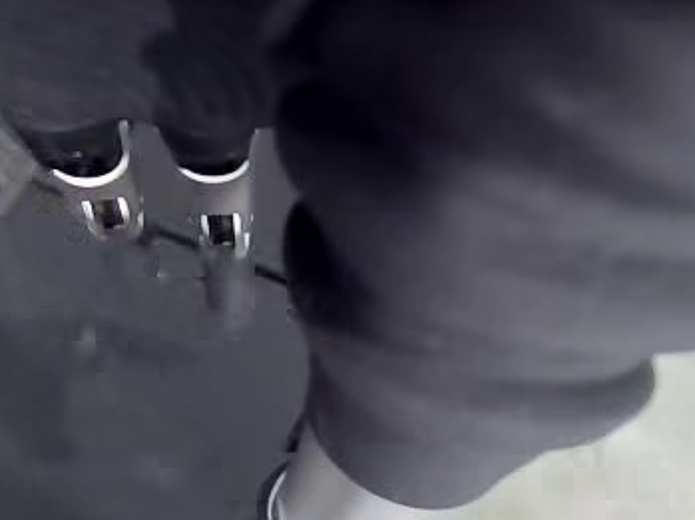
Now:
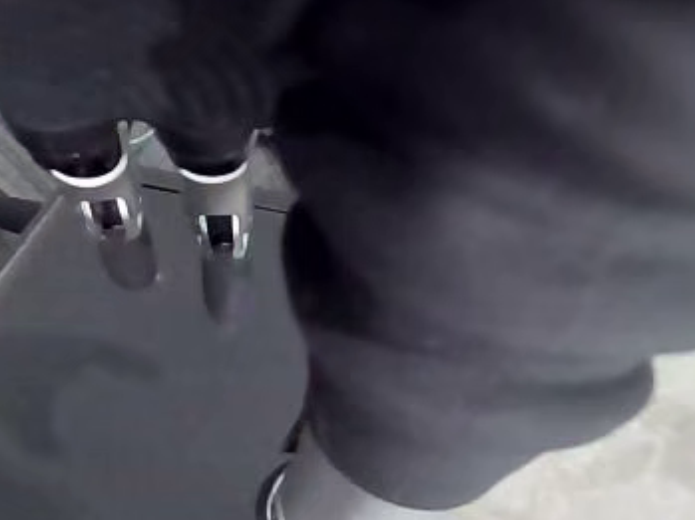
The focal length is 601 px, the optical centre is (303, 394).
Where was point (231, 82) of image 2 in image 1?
on the gripper
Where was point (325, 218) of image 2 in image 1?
on the gripper
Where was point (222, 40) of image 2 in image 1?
on the gripper
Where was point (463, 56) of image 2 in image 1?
on the gripper
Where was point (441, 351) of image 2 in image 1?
on the gripper
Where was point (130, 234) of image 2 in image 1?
on the gripper
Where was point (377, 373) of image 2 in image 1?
on the gripper
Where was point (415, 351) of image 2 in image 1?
on the gripper
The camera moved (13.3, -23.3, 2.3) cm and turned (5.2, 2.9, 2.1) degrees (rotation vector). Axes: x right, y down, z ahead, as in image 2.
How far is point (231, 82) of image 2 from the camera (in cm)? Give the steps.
Same point in image 1: it moves with the camera, so can't triangulate
Depth ≈ 7.1 cm
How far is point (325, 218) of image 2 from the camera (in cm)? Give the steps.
Same point in image 1: it moves with the camera, so can't triangulate
Depth ≈ 6.4 cm
